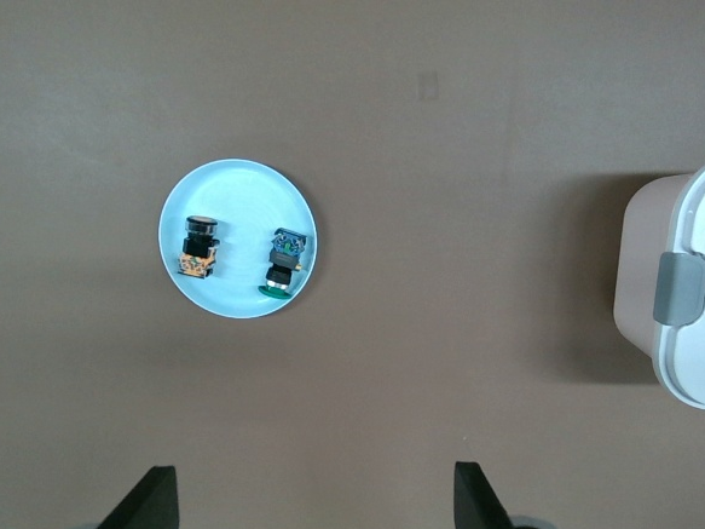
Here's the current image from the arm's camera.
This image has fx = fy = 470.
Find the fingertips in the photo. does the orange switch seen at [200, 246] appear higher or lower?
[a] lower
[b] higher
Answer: b
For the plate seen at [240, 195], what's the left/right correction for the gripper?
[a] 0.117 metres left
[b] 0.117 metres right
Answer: a
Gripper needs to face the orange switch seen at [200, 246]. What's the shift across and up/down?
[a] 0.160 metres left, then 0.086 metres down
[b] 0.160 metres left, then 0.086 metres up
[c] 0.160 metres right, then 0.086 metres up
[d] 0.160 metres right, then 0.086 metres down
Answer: b
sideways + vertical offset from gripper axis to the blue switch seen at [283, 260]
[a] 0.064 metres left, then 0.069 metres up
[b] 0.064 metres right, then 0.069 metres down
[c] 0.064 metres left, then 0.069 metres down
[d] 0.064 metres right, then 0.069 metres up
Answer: a
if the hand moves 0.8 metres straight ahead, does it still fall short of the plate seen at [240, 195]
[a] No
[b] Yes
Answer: a
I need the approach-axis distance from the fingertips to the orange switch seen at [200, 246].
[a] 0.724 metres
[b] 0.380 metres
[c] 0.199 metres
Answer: b
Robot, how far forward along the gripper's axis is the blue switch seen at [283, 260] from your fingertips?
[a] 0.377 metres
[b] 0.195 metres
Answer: a
